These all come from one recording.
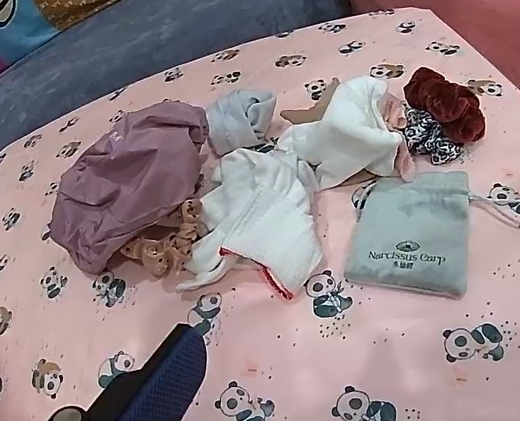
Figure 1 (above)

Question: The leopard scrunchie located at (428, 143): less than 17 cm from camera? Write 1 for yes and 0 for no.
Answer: 0

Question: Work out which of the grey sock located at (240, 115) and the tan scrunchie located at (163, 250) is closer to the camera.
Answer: The tan scrunchie.

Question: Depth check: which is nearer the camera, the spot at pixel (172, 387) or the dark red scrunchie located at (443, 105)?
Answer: The spot at pixel (172, 387).

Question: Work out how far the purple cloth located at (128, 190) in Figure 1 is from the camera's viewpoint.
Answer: 28.5 cm.

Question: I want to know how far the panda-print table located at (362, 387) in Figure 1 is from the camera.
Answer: 22.3 cm.

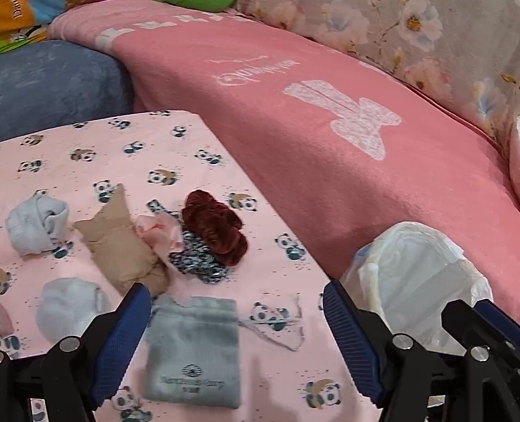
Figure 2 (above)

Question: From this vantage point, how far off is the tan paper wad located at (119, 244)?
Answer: 22.9 cm.

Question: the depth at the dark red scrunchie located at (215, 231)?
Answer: 24.4 cm.

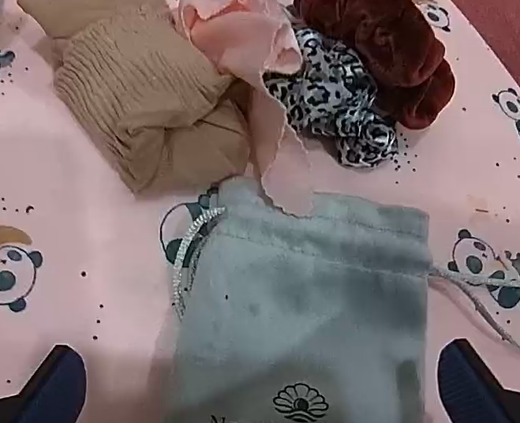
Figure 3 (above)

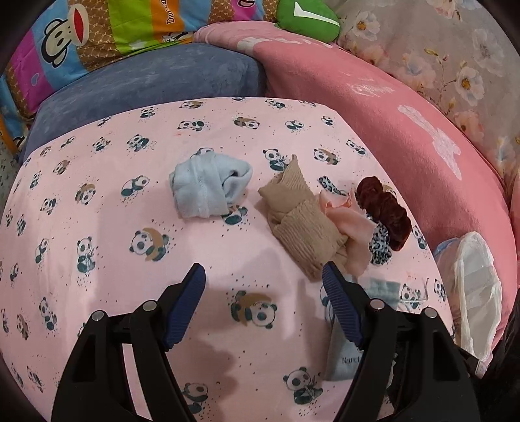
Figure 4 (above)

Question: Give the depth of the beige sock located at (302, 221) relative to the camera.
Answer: 15.9 cm.

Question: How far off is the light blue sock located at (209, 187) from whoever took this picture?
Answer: 14.5 cm.

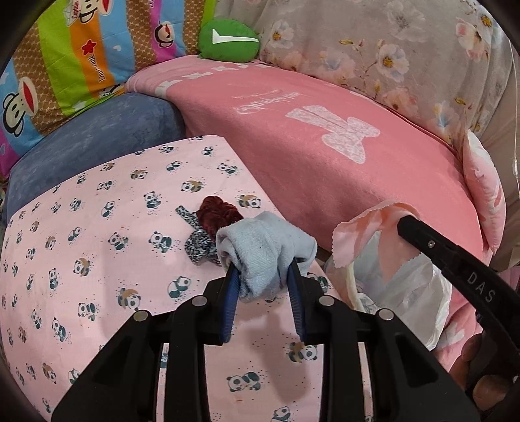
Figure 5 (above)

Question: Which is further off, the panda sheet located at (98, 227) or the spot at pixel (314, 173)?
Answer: The spot at pixel (314, 173).

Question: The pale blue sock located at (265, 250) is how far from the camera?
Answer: 10.6 cm.

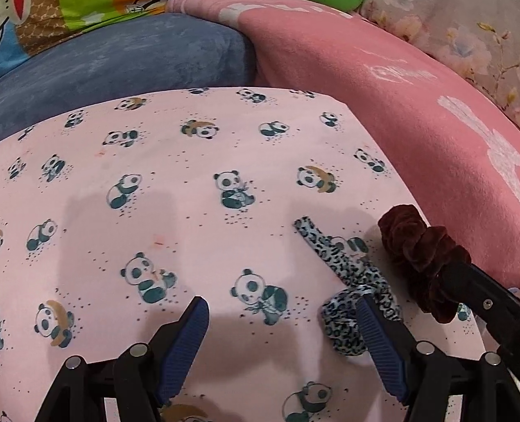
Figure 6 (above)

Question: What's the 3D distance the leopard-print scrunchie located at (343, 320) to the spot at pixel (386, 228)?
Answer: 6.6 cm.

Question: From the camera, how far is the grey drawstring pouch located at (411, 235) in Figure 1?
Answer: 26.6 cm.

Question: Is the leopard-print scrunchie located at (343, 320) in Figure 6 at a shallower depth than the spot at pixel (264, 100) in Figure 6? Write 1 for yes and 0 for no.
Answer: 1

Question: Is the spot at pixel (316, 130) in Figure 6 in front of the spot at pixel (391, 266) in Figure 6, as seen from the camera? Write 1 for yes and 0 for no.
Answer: 0

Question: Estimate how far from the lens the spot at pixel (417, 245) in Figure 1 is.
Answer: 25.9 cm.

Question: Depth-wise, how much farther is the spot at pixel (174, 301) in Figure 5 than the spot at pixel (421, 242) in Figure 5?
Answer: 9.7 cm.

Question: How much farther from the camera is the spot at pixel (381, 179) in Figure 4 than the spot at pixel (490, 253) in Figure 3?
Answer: 8.1 cm.

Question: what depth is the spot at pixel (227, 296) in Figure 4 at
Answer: 14.0 cm.

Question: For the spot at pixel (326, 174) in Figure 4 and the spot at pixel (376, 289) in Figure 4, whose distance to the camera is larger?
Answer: The spot at pixel (326, 174) in Figure 4.

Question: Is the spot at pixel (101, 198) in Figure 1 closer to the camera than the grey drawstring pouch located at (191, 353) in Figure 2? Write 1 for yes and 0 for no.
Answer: 0

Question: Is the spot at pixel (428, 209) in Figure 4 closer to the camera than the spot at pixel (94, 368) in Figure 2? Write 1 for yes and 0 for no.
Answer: 0

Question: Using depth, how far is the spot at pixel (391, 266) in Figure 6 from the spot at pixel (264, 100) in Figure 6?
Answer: 21.6 cm.

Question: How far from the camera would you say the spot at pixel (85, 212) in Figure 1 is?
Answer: 31.2 cm.

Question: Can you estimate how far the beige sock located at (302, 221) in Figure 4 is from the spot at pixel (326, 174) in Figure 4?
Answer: 9.6 cm.

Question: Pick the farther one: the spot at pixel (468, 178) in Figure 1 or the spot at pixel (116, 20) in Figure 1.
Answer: The spot at pixel (116, 20) in Figure 1.

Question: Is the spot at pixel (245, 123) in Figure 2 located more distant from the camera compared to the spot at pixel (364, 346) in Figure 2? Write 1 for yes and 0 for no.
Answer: 1

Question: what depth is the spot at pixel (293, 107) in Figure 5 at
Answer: 47.8 cm.

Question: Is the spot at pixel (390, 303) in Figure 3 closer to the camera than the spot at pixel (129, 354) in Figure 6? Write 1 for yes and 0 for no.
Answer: 0

